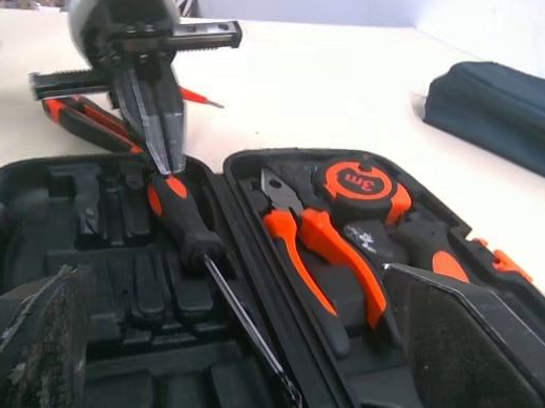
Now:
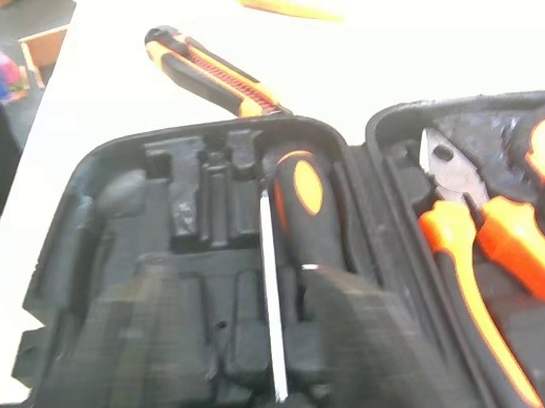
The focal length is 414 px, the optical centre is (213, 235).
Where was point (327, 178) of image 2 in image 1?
[198, 194]
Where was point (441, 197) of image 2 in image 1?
[275, 208]
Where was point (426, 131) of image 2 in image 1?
[264, 170]
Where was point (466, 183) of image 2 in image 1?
[290, 200]
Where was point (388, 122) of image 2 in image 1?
[239, 163]
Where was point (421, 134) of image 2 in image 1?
[261, 172]
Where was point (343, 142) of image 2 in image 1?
[209, 171]
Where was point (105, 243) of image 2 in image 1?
[18, 238]
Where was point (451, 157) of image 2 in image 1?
[280, 186]
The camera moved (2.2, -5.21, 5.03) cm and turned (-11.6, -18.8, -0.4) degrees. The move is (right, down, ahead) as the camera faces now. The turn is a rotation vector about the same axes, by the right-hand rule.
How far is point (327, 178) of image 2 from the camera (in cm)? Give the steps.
Match in image 1: (198, 194)
Lens distortion: small
With the camera's turn undone = (198, 194) rotated by (11.6, 18.8, 0.4) degrees = (341, 102)
Shift in y = 102 - 178 = -76 px
Pixels from centre = 102 - 235 = -133 px
Depth = (focal length · move down - pixels from centre · move ahead) / shift = (414 · (-5.21) - (-133) · 5.03) / (-76) = (-2156.94 - (-668.99)) / (-76) = -1487.95 / (-76) = 19.6 cm
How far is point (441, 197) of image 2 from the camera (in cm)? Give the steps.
Match in image 1: (275, 208)
Lens distortion: small
With the camera's turn undone = (275, 208) rotated by (11.6, 18.8, 0.4) degrees = (433, 113)
Shift in y = 113 - 197 = -84 px
Pixels from centre = 113 - 235 = -122 px
Depth = (focal length · move down - pixels from centre · move ahead) / shift = (414 · (-5.21) - (-122) · 5.03) / (-84) = (-2156.94 - (-613.66)) / (-84) = -1543.28 / (-84) = 18.4 cm
